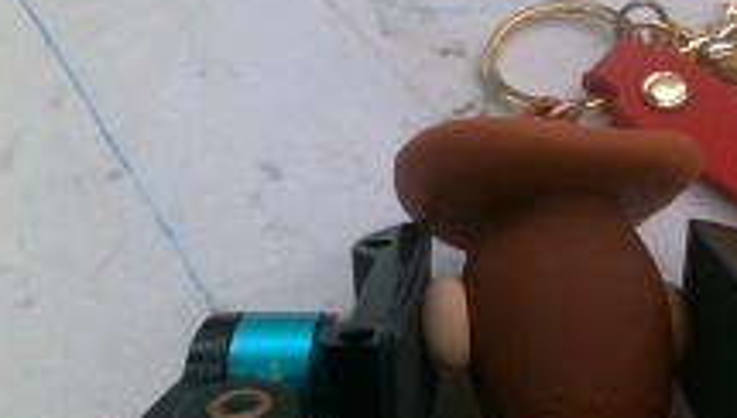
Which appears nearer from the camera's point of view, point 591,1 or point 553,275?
point 553,275

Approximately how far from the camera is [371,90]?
137mm

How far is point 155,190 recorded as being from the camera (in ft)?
0.421

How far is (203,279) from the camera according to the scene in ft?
0.382

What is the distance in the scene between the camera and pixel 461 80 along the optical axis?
136 mm

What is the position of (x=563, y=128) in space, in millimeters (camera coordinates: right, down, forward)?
(22, -9, 83)

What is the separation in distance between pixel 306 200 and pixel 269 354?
0.153ft

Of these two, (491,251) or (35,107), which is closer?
(491,251)

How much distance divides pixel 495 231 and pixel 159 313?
0.176ft

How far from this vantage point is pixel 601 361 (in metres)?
0.076

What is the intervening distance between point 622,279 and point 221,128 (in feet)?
0.261

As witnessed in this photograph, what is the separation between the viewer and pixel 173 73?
145 millimetres

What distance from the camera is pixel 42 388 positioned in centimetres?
10.9

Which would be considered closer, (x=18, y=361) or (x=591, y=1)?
(x=18, y=361)

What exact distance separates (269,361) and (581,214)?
0.038m

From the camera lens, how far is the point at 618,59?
0.127 m

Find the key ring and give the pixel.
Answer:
[539, 49]

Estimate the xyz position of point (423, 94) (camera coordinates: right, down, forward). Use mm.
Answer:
(10, -20, 135)
